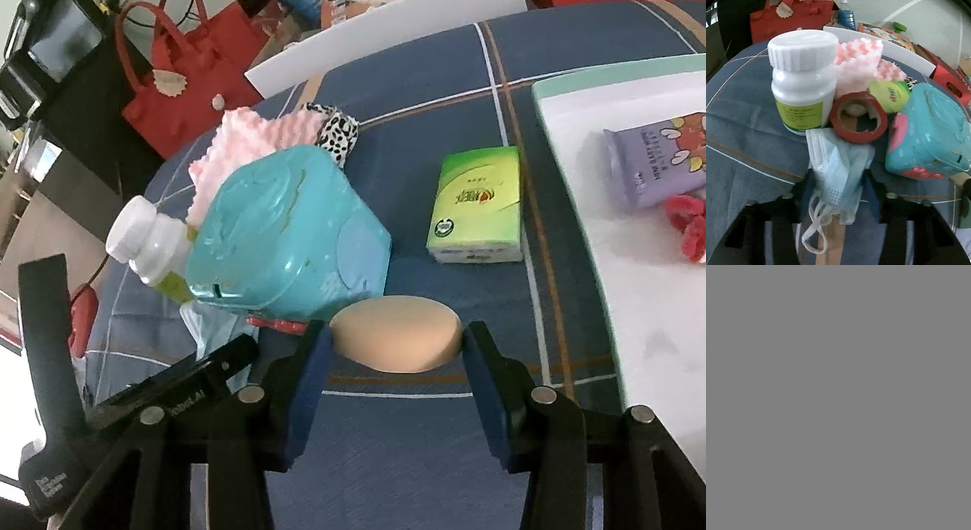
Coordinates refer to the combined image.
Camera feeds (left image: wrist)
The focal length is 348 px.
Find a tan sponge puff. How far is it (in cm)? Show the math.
Location: (396, 342)
Opposite edges: (331, 334), (462, 334)
Apparent size = 462 - 331 = 131 px
Real size ≈ 4.3 cm
Distance from the camera = focal length × real size / apparent size = 348 × 4.3 / 131 = 11.4 cm
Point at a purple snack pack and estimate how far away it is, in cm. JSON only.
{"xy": [680, 164], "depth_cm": 12.6}
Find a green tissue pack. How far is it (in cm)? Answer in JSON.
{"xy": [478, 206], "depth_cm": 17.1}
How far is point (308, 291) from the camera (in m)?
0.137
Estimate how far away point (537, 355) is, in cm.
14.2
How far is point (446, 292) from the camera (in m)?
0.179
